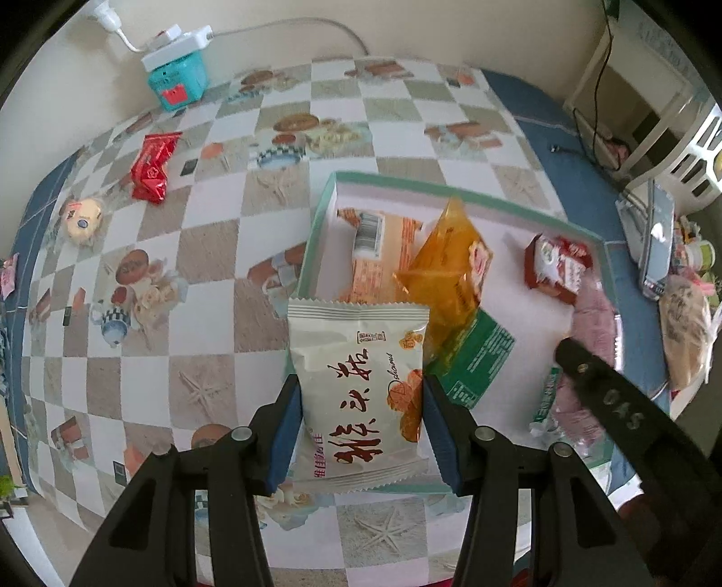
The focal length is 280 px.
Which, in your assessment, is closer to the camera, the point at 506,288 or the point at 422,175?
the point at 506,288

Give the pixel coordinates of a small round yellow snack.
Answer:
(83, 219)

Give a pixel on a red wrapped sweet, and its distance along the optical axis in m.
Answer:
[153, 166], 0.204 m

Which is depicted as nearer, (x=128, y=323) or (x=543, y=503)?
(x=543, y=503)

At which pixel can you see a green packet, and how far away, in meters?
(474, 356), 0.173 meters

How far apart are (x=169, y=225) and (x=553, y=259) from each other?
366 mm

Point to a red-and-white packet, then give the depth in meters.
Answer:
(557,267), 0.196 meters

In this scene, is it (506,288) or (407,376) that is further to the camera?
(506,288)

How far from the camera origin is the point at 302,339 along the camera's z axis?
114 millimetres

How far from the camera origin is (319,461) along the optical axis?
99mm

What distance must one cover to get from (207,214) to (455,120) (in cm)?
30.7

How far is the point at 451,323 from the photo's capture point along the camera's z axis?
16.2cm

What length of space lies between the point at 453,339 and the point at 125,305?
29.4cm

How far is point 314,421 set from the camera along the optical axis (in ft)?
0.337

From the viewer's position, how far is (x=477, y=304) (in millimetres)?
156

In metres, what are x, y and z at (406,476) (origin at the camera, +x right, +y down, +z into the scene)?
(0.020, 0.071, 0.103)

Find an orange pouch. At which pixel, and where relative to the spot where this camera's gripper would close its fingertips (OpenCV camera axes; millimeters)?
(446, 270), offset (49, -57, 18)

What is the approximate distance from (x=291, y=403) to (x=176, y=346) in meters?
0.166

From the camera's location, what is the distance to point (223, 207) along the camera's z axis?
23.0 centimetres

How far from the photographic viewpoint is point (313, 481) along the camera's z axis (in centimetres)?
10.0

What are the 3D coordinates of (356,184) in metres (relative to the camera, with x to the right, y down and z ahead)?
(-0.003, -0.106, 0.217)

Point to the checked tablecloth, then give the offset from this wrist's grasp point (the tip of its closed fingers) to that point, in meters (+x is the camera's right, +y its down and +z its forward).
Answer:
(208, 252), offset (-0.135, -0.086, 0.087)

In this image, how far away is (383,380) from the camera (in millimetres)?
109
